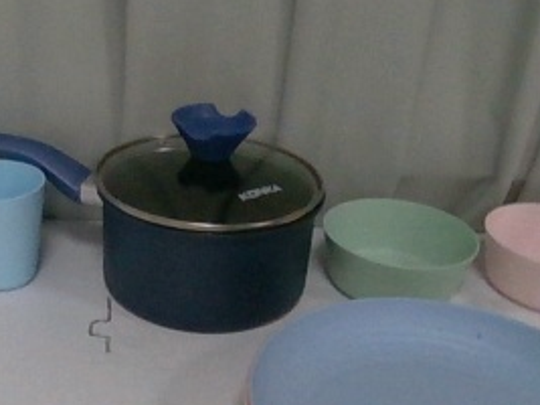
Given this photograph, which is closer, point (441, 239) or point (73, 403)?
point (73, 403)

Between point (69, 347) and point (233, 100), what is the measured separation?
0.805ft

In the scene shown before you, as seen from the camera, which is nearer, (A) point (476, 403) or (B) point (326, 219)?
(A) point (476, 403)

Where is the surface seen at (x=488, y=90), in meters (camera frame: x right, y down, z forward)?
(0.172, -0.088, 0.705)

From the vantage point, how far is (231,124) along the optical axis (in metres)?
0.587

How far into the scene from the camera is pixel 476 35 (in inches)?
26.73

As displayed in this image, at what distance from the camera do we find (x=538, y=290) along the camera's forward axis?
65.1 centimetres

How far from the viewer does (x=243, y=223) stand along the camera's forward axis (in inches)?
21.25

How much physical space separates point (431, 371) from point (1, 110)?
0.379m

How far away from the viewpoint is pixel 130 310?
587 mm

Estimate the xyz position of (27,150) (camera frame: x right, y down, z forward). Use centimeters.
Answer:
(-18.8, -4.1, 61.2)

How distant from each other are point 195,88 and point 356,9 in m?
0.134

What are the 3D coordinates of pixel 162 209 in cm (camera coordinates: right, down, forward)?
(-7.3, 0.5, 54.5)

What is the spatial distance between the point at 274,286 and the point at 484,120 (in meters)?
0.253

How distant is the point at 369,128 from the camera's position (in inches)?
27.40

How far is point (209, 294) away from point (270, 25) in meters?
0.215

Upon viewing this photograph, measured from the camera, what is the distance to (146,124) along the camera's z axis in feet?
2.173

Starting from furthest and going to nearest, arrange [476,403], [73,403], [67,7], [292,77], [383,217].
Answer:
[383,217]
[292,77]
[67,7]
[476,403]
[73,403]

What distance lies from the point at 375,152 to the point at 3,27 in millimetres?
321

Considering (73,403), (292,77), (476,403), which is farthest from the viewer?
(292,77)

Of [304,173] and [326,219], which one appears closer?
[304,173]

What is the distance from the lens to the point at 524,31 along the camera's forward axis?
26.52 inches

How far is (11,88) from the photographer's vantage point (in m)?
0.625
